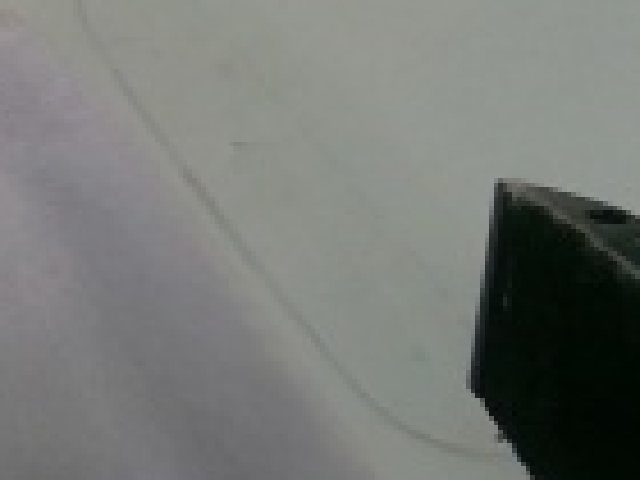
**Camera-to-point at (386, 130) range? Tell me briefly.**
About 202mm.

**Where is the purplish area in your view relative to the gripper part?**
The purplish area is to the left of the gripper part.

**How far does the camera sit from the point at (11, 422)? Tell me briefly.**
Somewhere near 160mm.

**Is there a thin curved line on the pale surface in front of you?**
Yes, a thin curved line runs along the pale surface.

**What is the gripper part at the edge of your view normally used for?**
It is used for grasping and holding objects.

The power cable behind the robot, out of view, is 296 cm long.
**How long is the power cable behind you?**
296 cm

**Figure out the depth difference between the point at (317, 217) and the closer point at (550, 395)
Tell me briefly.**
About 90mm.

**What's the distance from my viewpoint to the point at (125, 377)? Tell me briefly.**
Close to 168mm.

